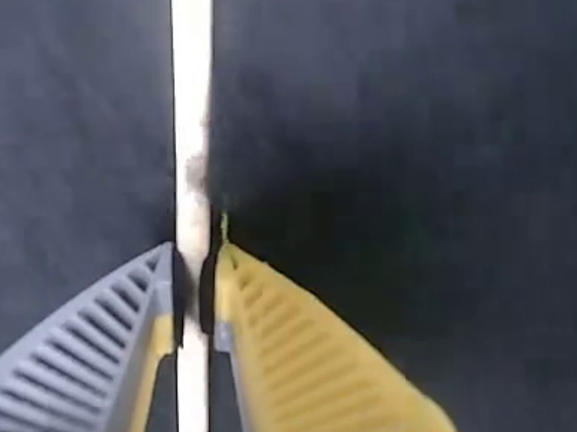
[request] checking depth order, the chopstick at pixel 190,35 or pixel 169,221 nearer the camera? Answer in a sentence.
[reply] Measured from the camera, the closer of the chopstick at pixel 190,35 and pixel 169,221 is the chopstick at pixel 190,35.
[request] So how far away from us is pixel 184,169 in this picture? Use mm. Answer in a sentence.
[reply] Relative to the camera, pixel 184,169 sits at a depth of 128 mm.
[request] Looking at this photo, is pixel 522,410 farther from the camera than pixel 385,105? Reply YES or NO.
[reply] YES.
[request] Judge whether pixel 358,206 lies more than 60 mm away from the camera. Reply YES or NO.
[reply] YES.
